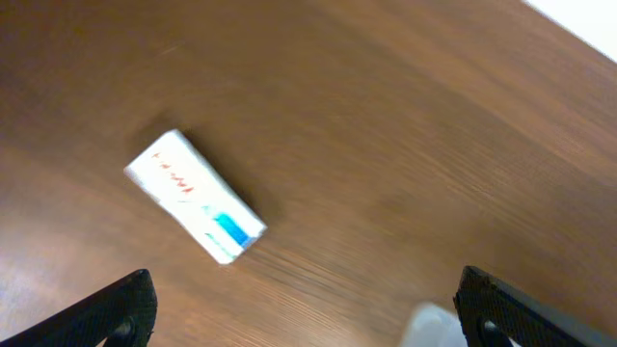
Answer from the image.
**Question:** Please tell me the depth of the white box at [196, 210] as seen from the camera. Report lengths in cm. Answer in JSON.
**Answer:** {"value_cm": 27.7}

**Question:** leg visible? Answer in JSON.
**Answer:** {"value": false}

